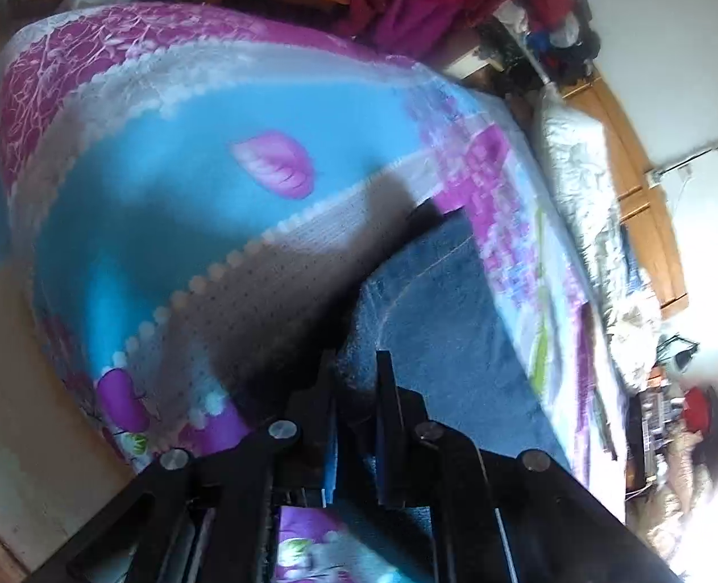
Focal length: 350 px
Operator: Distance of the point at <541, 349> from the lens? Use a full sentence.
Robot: In camera coordinates, the point at <541, 349> has a depth of 38.5 centimeters.
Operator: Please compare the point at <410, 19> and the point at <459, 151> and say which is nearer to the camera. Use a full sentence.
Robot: In this photo, of the point at <410, 19> and the point at <459, 151>, the one closer to the camera is the point at <459, 151>.
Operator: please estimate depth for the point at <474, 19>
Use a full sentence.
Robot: The camera is separated from the point at <474, 19> by 76.8 centimeters.
